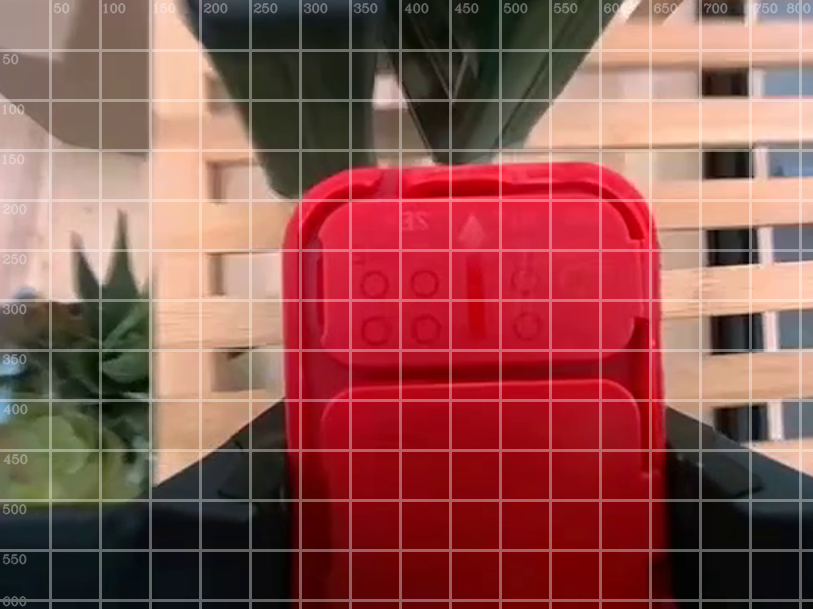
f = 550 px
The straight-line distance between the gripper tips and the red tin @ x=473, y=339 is 4.7 cm.
